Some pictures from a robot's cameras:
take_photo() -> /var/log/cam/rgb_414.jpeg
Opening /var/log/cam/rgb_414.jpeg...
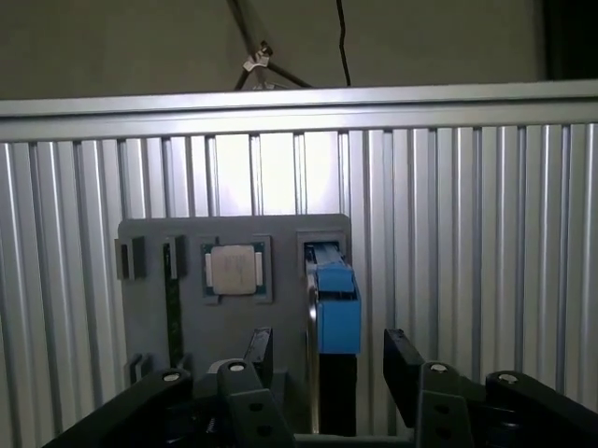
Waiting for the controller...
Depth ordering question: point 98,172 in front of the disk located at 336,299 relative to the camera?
no

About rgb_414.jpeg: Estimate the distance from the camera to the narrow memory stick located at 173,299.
Looks like 31.4cm.

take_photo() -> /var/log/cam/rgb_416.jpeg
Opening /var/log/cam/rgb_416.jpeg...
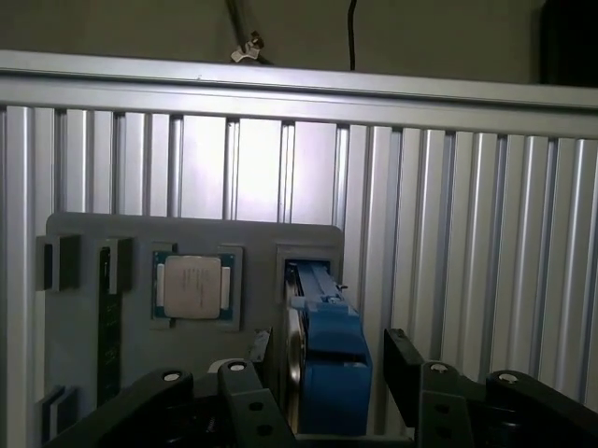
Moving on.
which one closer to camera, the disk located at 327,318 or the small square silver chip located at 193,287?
The disk is closer to the camera.

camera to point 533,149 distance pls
27.1cm.

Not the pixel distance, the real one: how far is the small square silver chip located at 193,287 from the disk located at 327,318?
About 14.3cm.

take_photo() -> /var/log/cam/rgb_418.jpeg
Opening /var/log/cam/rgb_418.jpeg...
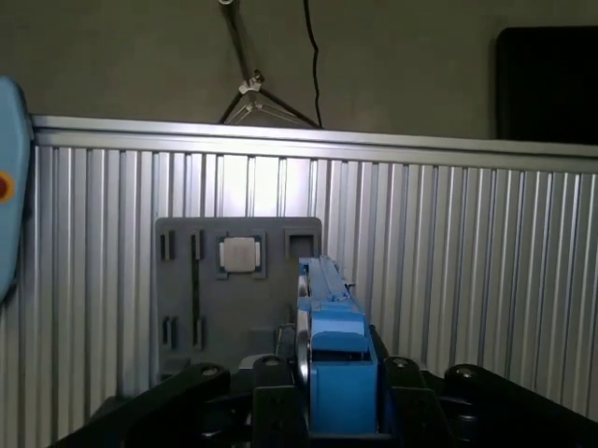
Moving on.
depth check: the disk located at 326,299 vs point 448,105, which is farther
Point 448,105, by depth.

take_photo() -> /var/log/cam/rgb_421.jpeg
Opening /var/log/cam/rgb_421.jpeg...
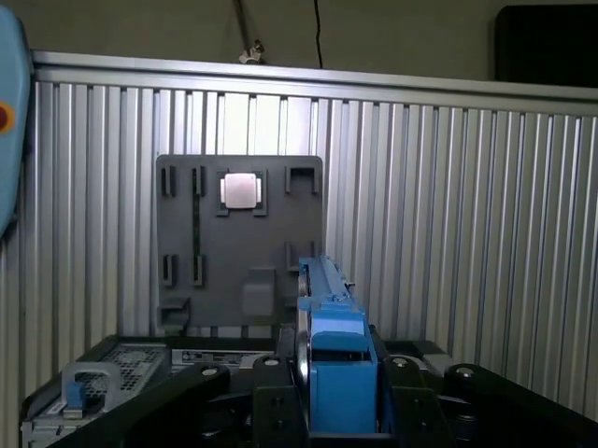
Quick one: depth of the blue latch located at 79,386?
I'd say 30.7cm.

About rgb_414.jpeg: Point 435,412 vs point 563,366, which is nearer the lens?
point 435,412

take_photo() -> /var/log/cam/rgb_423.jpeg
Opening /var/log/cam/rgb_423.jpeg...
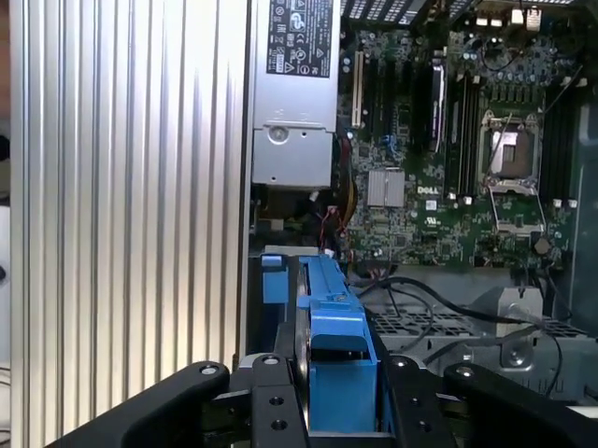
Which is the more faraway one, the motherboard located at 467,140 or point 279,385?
The motherboard located at 467,140 sits farther back.

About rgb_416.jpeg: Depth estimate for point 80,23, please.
94.8cm, roughly.

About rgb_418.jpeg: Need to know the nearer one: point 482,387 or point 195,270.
It's point 482,387.

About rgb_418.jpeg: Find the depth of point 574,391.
Around 51.1cm.

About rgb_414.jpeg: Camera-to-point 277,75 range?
It's about 97.4cm away.

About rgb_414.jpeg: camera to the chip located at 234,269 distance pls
30.9cm from the camera.

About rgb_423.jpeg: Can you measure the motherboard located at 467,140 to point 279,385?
The distance is about 42.7cm.

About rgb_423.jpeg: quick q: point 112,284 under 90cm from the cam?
yes

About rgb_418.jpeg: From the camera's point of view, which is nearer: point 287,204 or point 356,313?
That would be point 356,313.

